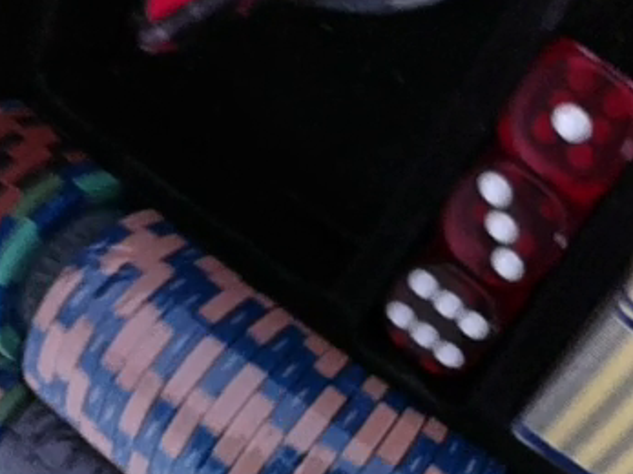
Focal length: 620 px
Which one's further back, the surface at x=320, y=55 or the surface at x=502, y=112?
A. the surface at x=320, y=55
B. the surface at x=502, y=112
-> A
Please report the distance between the lens and the surface at x=121, y=285.
A. 174 millimeters
B. 352 millimeters
C. 86 millimeters
-> C
Does the gap between the lens and the surface at x=409, y=230 exceed 40 millimeters?
A. No
B. Yes
-> B
How far back from the lens is the surface at x=509, y=168?
A. 73 millimeters
B. 108 millimeters
-> A
Report the depth value at the surface at x=343, y=137.
A. 46 millimeters
B. 100 millimeters
-> B
the camera and the surface at x=455, y=6 less than 50 millimeters apart?
A. Yes
B. No
-> B
